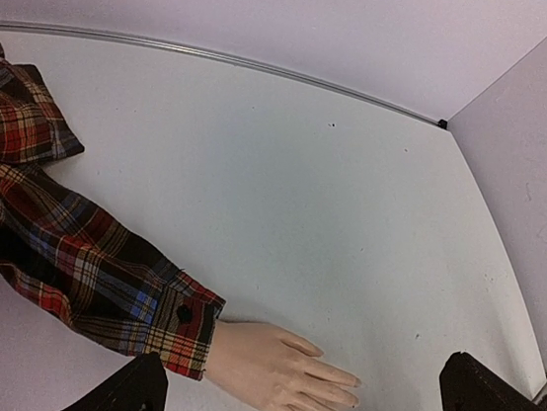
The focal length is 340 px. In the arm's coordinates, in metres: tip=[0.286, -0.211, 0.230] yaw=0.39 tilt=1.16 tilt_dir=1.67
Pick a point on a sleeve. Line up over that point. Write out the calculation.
Sleeve: pixel (89, 270)
Where the gripper would land: (169, 390)
Error right in the picture ≈ -0.090 m
Error up in the picture ≈ 0.079 m
Picture right, in the arm's axes = (cos(yaw), sin(yaw)) = (cos(0.39), sin(0.39)) = (0.925, 0.380)
Picture up, in the arm's axes = (-sin(yaw), cos(yaw)) = (-0.380, 0.925)
Move = error right × picture right + error up × picture up = -0.090 × (0.925, 0.380) + 0.079 × (-0.380, 0.925) = (-0.113, 0.039) m
Goal = tip + move = (0.286, -0.211) + (-0.113, 0.039) = (0.173, -0.172) m
Distance to move = √((-0.113)² + 0.039²) = 0.120 m
Lined up before moving (within 0.02 m)? 0.120 ≥ 0.02, so no
